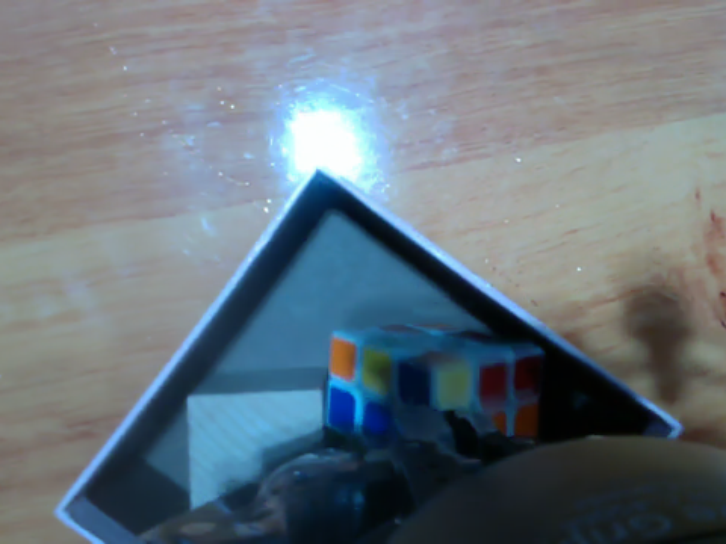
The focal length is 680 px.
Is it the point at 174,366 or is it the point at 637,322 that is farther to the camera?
the point at 637,322

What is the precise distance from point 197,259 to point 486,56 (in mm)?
151

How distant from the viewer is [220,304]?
226 mm

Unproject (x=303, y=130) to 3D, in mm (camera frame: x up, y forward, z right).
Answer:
(61, 294, -26)

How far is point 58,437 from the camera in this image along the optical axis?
296 millimetres

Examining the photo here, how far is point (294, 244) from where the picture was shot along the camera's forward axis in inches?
11.31

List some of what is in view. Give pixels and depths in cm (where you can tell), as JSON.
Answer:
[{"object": "pale block", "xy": [229, 442], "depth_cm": 24.1}, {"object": "multicoloured puzzle cube", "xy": [437, 387]}]

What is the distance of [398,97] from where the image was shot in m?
0.29

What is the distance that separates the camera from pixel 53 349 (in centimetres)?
29.4

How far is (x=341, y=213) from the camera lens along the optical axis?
0.29 metres

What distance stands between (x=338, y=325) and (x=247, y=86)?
110mm

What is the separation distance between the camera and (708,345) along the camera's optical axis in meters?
0.30

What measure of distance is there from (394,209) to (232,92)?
0.09 m

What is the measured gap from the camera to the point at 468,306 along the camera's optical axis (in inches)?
11.52

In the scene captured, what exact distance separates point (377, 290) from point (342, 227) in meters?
0.03

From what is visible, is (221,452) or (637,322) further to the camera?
(637,322)

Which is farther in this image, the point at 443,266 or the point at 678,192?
the point at 678,192

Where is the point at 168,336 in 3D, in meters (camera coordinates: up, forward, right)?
(-0.028, 0.296, -0.085)
